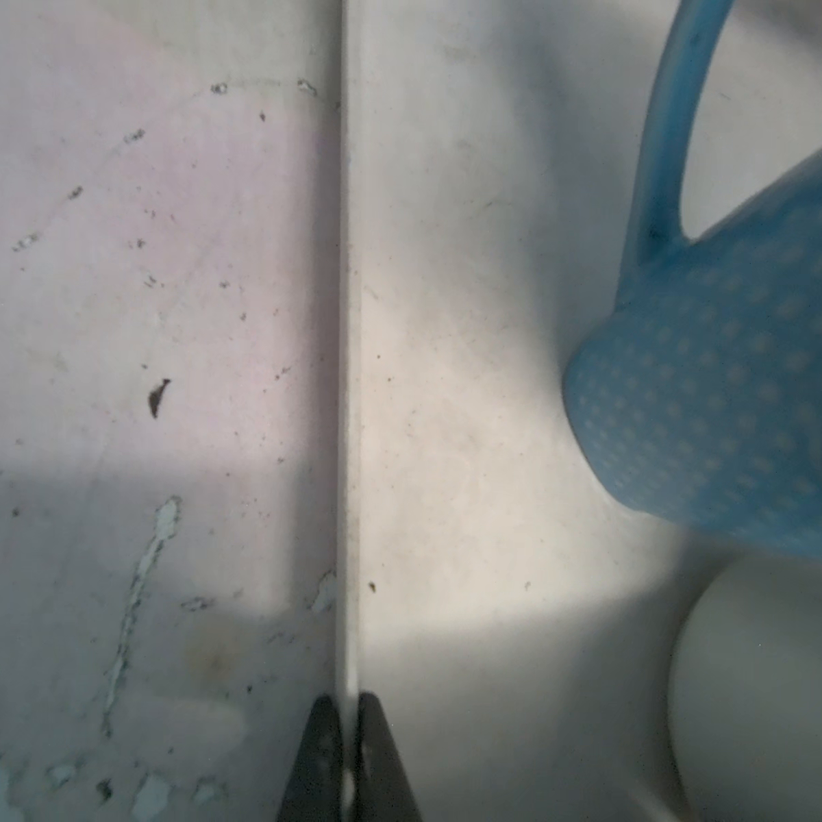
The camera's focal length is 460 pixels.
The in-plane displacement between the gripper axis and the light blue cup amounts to 69 mm right and 64 mm up.
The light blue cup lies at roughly 70 mm from the camera.
